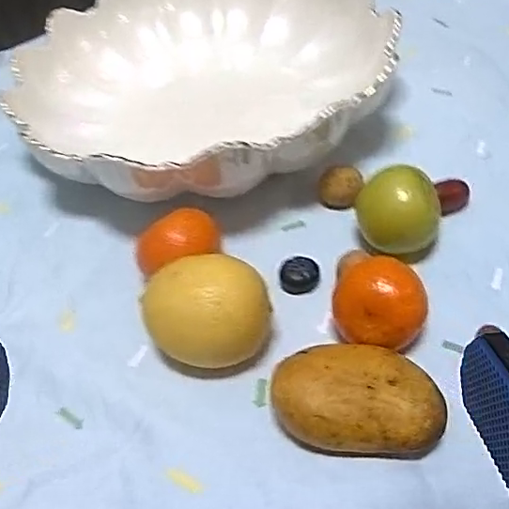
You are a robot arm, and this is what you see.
- The green apple located at (x=397, y=209) should sit in the middle of the final image. Adding canvas is not allowed, only trimming: which side, left or right?
= left
- To get the green apple located at (x=397, y=209) sliding toward the dark blueberry located at (x=299, y=275), which side of it do I hit, right or left, camera view?
= right
- Which of the dark blueberry located at (x=299, y=275) or the yellow lemon located at (x=207, y=310) would come nearer the other if slid leftward in the camera's view?
= the dark blueberry
